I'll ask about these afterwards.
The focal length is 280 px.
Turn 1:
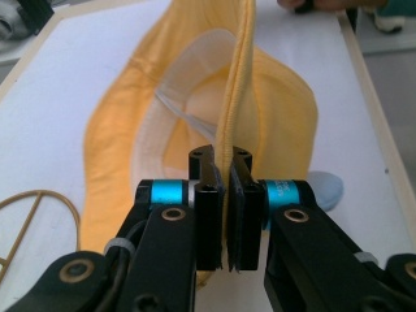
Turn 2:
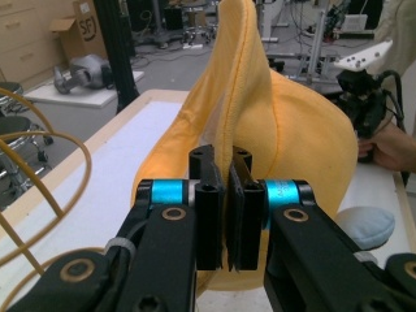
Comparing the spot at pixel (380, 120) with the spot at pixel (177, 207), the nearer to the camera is the spot at pixel (177, 207).
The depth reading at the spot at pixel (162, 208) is 0.073 meters.
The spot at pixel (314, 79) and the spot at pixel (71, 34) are 2.298 meters apart.
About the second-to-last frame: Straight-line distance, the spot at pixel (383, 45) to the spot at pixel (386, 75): 0.186 meters.
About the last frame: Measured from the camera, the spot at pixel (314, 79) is 2.145 meters away.
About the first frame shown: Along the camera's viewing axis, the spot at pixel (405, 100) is 1.113 meters out.
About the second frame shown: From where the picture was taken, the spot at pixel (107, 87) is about 2.411 meters away.
